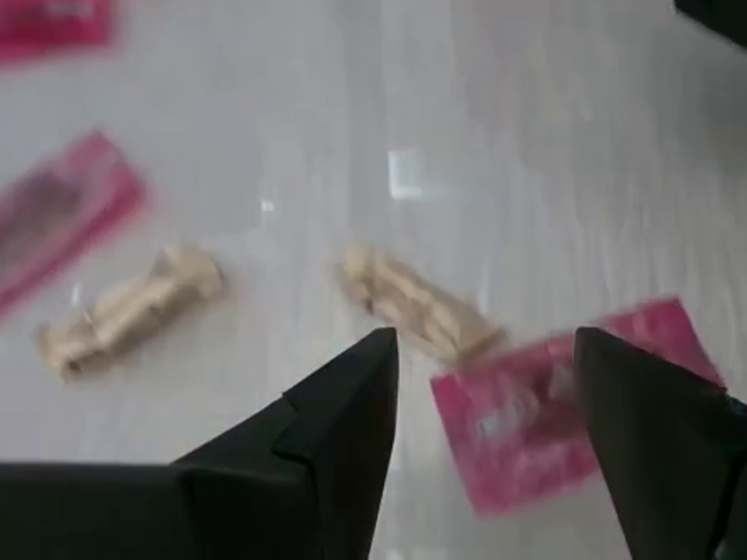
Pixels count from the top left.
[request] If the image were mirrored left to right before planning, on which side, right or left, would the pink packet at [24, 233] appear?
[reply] right
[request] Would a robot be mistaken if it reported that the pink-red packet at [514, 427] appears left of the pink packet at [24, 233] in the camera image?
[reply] yes
